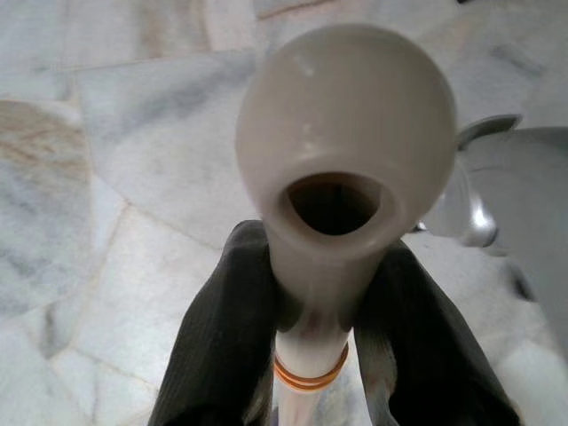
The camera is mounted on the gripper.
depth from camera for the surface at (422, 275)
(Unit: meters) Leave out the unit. 0.07
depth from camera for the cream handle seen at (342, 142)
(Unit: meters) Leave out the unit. 0.07
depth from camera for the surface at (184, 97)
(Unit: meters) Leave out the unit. 0.62
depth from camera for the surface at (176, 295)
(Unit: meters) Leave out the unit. 0.67
